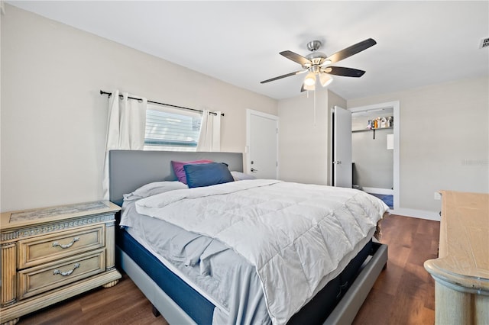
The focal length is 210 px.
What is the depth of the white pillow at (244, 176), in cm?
318.2
